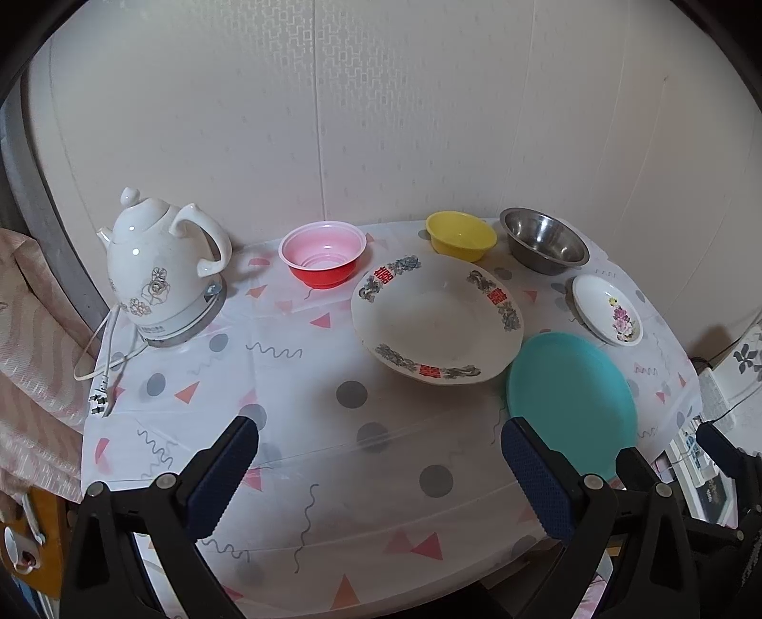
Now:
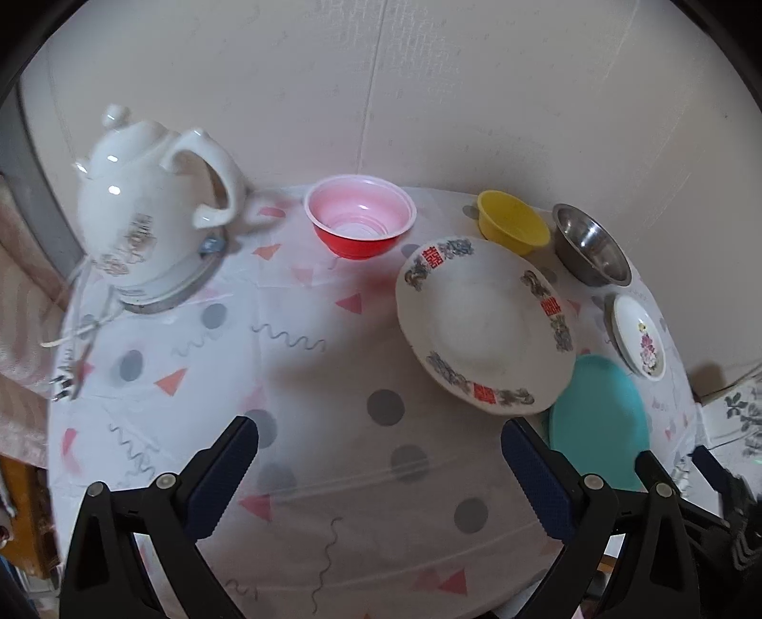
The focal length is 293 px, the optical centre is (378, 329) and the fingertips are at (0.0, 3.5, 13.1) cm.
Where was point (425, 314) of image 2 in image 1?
[378, 319]
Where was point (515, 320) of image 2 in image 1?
[463, 313]
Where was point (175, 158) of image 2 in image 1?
[178, 225]
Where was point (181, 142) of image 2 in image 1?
[181, 214]
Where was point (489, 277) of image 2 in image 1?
[436, 282]
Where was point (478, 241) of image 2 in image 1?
[427, 256]
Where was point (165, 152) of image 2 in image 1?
[171, 221]
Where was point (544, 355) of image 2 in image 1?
[492, 336]
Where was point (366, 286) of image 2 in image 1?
[334, 306]
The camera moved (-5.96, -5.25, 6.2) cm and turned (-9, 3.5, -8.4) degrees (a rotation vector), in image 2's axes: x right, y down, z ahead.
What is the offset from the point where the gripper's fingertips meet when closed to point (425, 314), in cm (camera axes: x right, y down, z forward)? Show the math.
Same point in image 1: (378, 319)
Lens distortion: small
Corrected for the turn = (378, 319) rotated by (9, -3.5, 8.4) degrees = (365, 271)
Shift in x = 365 − 425 = -60 px
Pixels from centre = 365 − 378 = -13 px
Depth = (focal length × move right − pixels from centre × move ahead) ÷ shift = (293 × (-5.96) − (-13) × 6.2) ÷ (-60) = (-1746.28 − (-80.6)) ÷ (-60) = -1665.68 ÷ (-60) = 27.8 cm
Right of the camera = (x − centre x) × depth ÷ focal length = (425 − 378) × 27.8 ÷ 293 = 4.5 cm
Down from the camera = (y − centre y) × depth ÷ focal length = (314 − 329) × 27.8 ÷ 293 = -1.4 cm
Offset = (right, down, depth) − fingertips = (4.5, -1.4, 27.8) − (0.0, 3.5, 13.1) = (4.5, -4.9, 14.7) cm
Between the fingers? no
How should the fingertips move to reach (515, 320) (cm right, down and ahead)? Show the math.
Same point in image 1: (463, 313)
Lens distortion: too large to triangulate
Depth by eye ≈ 31.0 cm
Right of the camera ≈ 15.6 cm
Down from the camera ≈ -1.0 cm
Offset = (right, down, depth) − fingertips = (15.6, -1.0, 31.0) − (0.0, 3.5, 13.1) = (15.6, -4.5, 17.9) cm
Between the fingers? no
